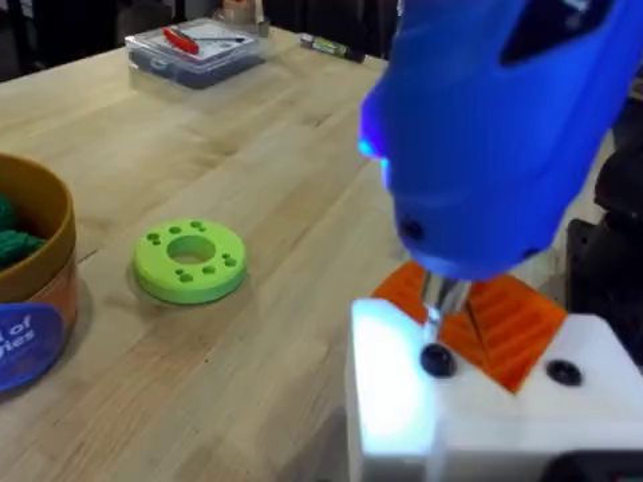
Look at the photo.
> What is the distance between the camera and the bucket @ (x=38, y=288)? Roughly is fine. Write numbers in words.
twenty-six centimetres
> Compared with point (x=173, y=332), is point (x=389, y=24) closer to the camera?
no
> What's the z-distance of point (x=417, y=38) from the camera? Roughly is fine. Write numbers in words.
nine centimetres
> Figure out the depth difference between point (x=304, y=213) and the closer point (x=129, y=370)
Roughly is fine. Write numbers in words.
eighteen centimetres
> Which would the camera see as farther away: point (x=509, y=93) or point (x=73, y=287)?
point (x=73, y=287)
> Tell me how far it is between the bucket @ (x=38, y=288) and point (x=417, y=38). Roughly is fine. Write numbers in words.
twenty-five centimetres
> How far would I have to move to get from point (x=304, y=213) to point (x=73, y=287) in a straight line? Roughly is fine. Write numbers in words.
twenty-four centimetres
